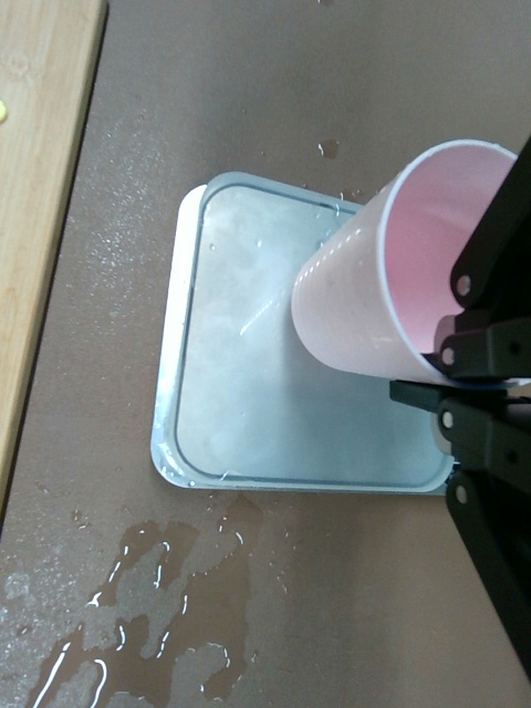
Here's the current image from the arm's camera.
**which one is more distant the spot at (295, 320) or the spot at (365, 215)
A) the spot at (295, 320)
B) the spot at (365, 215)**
A)

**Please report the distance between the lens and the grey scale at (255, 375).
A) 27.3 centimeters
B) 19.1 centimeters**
B)

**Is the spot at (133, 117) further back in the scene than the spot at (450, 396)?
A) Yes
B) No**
A)

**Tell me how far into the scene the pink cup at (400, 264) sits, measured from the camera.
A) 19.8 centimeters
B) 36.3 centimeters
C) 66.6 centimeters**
A)

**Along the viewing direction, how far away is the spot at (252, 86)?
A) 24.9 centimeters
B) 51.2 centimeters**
A)

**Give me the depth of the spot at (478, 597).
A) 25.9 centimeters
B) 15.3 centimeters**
A)

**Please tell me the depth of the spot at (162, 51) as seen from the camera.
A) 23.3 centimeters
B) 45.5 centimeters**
A)

